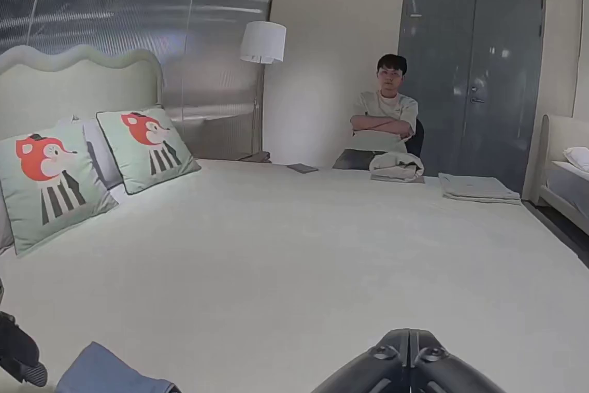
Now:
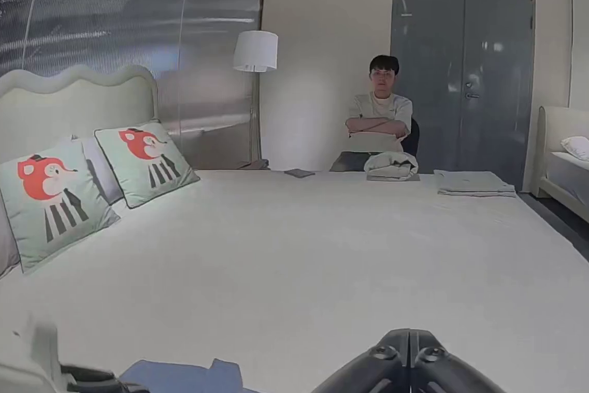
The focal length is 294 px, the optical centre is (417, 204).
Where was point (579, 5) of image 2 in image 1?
[588, 16]
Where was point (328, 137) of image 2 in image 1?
[331, 133]
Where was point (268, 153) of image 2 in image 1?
[269, 145]
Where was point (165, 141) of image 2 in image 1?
[167, 128]
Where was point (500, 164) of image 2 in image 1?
[502, 171]
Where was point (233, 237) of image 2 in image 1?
[235, 230]
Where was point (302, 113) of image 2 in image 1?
[306, 107]
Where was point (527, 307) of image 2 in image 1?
[533, 316]
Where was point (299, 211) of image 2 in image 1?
[303, 207]
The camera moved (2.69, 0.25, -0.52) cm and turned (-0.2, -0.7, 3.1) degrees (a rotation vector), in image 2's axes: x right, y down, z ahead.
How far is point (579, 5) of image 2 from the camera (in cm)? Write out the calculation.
In image 1: (588, 16)
Lens distortion: too large to triangulate
Depth by eye ≈ 236.3 cm
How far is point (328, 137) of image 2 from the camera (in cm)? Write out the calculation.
In image 1: (331, 133)
Lens distortion: small
With the camera's turn undone = (331, 133) rotated by (0.2, 0.7, -3.1) degrees = (331, 137)
Disparity in x = 331 - 328 = 3 px, too small to triangulate
Depth by eye ≈ 275.2 cm
